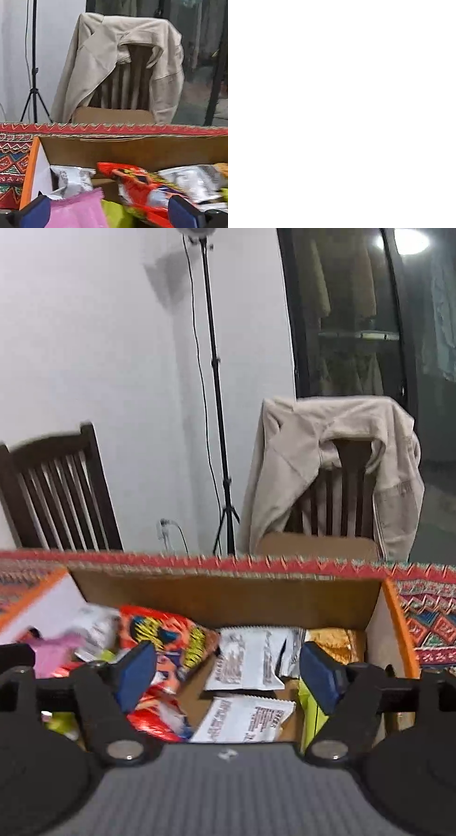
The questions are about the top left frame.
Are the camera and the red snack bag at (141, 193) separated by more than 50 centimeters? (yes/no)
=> No.
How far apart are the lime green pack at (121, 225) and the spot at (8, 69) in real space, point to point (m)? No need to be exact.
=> 1.64 meters.
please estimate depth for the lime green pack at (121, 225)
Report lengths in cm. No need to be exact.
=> 23 centimeters.
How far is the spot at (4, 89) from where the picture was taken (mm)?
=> 1640 millimeters.
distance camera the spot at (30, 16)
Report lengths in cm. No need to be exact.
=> 146 centimeters.
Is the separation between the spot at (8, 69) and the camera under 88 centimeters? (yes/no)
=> No.
